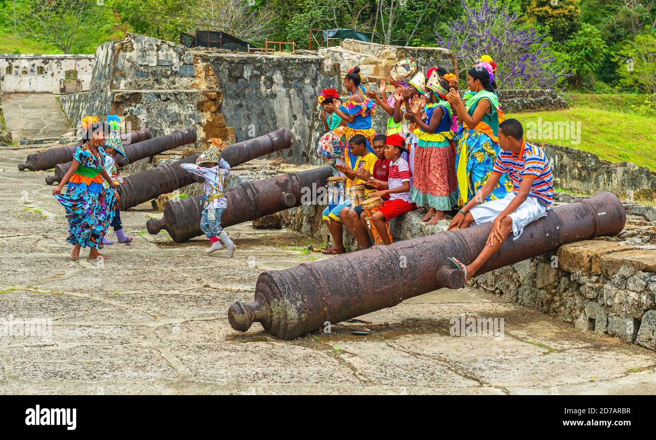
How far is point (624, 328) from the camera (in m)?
4.68
